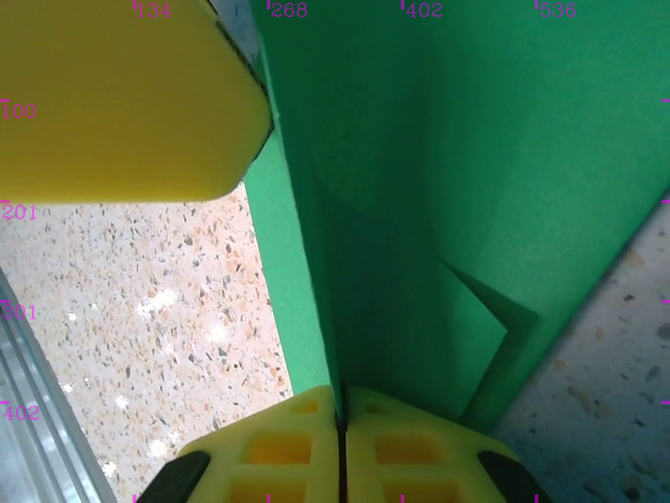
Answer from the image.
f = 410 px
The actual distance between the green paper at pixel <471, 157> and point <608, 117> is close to 2.1 centimeters.
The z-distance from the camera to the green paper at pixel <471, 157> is 7.4 centimeters.
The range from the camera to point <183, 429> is 14.5 centimeters.
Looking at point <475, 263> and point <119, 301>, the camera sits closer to point <475, 263>.
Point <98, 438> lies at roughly 19.2 centimeters from the camera.
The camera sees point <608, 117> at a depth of 6.1 centimeters.
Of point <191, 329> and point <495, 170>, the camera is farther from point <191, 329>.
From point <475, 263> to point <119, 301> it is 14.8 centimeters.
